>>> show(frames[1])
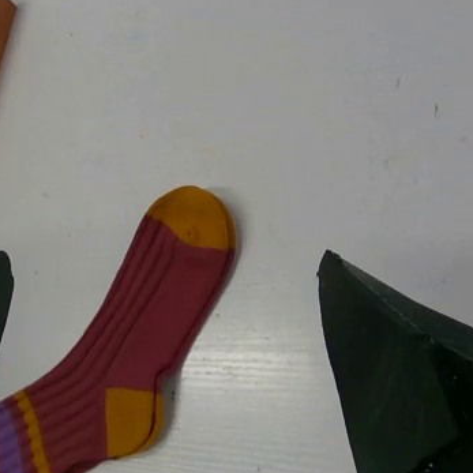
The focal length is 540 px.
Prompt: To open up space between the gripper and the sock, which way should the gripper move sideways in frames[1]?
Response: right

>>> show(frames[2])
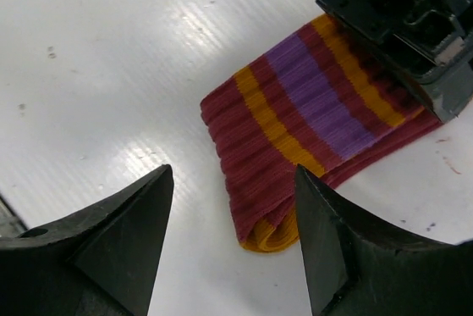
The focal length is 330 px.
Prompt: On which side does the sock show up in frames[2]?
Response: right

